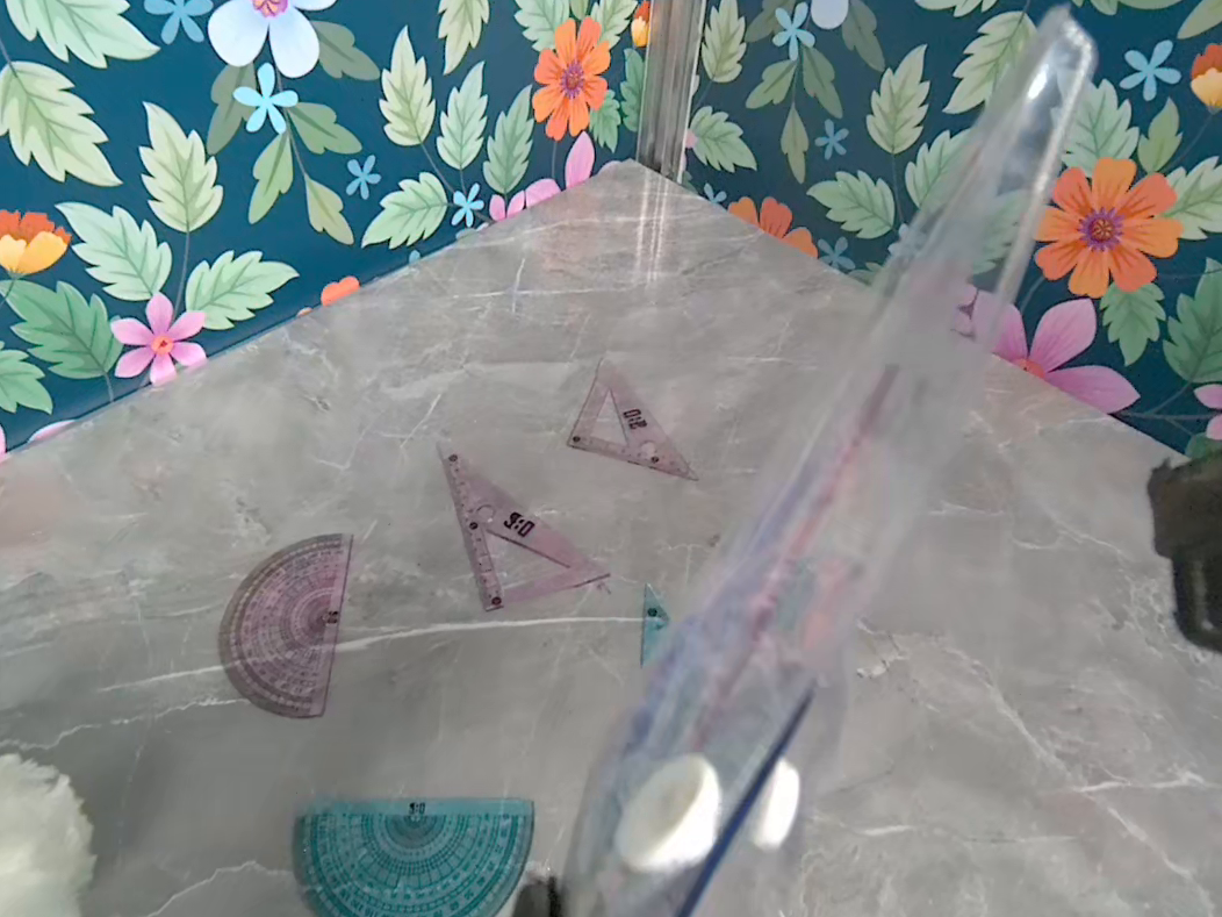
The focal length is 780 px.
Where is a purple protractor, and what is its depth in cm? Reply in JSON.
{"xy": [281, 621], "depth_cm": 39.1}
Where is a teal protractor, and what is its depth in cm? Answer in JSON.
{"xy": [405, 872], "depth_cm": 31.7}
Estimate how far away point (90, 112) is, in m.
0.423
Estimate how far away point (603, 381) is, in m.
0.518
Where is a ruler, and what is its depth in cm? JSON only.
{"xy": [490, 518], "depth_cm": 44.0}
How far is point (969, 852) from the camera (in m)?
0.330
